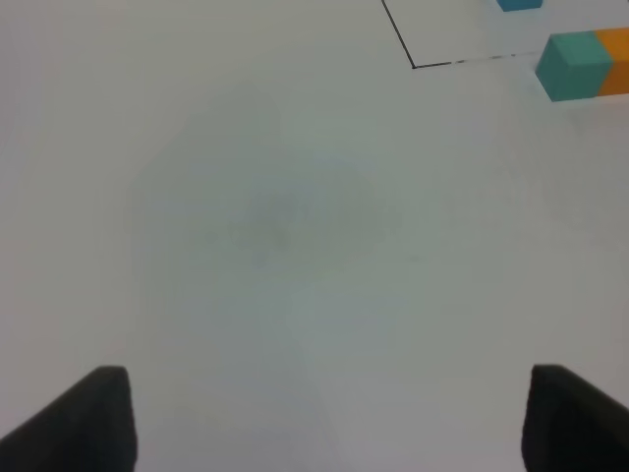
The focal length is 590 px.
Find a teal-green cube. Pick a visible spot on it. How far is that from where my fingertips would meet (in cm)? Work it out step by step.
Where the fingertips would meet: pixel (336, 385), depth ~ 12.4 cm
Teal-green cube: pixel (575, 64), depth ~ 50.4 cm
Forward = object depth - fingertip depth = 50.4 - 12.4 = 38.0 cm
Right of the fingertips ~ 21.0 cm
Down from the fingertips ~ -17.7 cm
Straight-line distance = sqrt(forward**2 + right**2 + down**2) = sqrt(38.0**2 + 21.0**2 + (-17.7)**2) = 46.9 cm
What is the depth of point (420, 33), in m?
0.573
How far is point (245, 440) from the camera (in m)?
0.339
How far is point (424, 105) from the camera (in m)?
0.515
